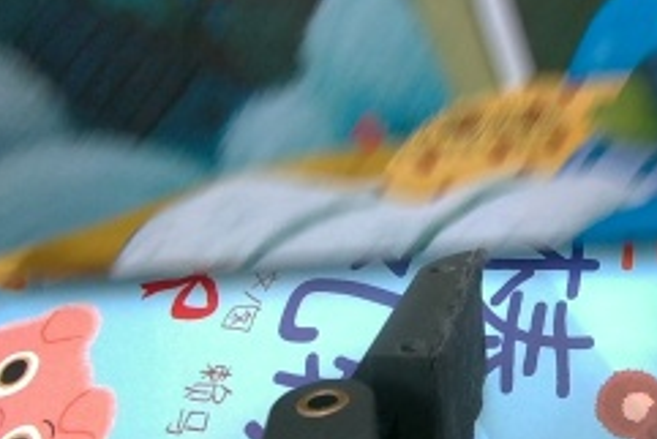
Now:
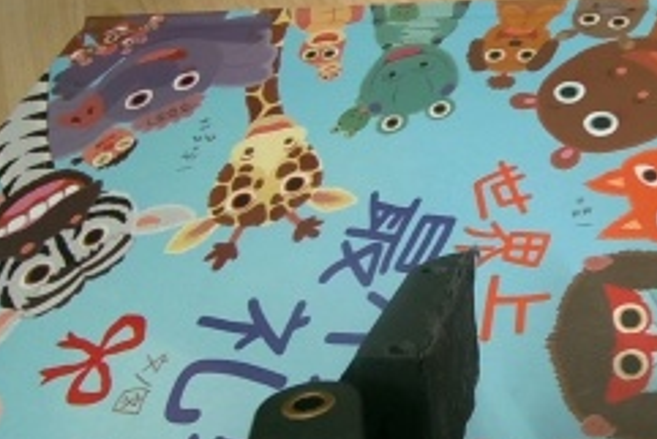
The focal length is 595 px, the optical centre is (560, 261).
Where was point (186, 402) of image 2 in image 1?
[301, 320]
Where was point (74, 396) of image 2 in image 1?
[179, 311]
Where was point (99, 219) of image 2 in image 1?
hidden
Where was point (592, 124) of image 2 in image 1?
out of view
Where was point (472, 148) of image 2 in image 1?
hidden
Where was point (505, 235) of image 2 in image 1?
hidden
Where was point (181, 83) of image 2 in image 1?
hidden
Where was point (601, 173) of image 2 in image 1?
out of view
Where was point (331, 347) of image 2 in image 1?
hidden
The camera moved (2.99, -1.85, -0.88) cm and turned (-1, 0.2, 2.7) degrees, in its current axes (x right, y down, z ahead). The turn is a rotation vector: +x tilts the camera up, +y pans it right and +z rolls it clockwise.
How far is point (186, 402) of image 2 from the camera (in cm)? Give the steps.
Same point in image 1: (301, 320)
Lens distortion: small
With the camera's turn undone = (301, 320) rotated by (1, -0.2, -2.7) degrees = (302, 322)
Disparity in x = 302 − 186 = 116 px
Pixels from centre = 302 − 560 = -258 px
Depth = (focal length × move right − pixels from centre × move ahead) / disparity = (595 × 2.99 − (-258) × (-0.88)) / 116 = (1779.05 − 227.04) / 116 = 1552.01 / 116 = 13.4 cm
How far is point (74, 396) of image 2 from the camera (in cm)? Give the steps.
Same point in image 1: (179, 311)
Lens distortion: small
With the camera's turn undone = (179, 311) rotated by (1, -0.2, -2.7) degrees = (179, 319)
Disparity in x = 179 − 74 = 105 px
Pixels from centre = 179 − 560 = -381 px
Depth = (focal length × move right − pixels from centre × move ahead) / disparity = (595 × 2.99 − (-381) × (-0.88)) / 105 = (1779.05 − 335.28) / 105 = 1443.77 / 105 = 13.8 cm
